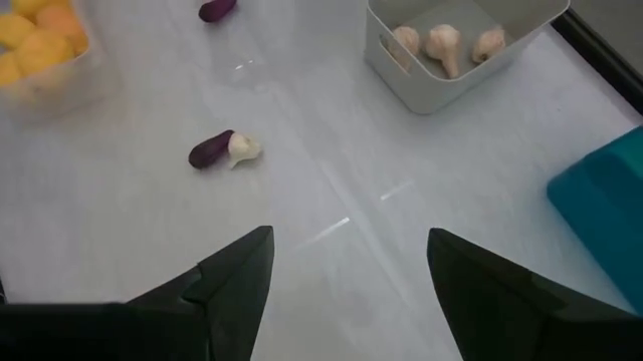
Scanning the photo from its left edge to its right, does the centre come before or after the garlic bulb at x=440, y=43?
before

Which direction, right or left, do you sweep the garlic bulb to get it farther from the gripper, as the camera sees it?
right

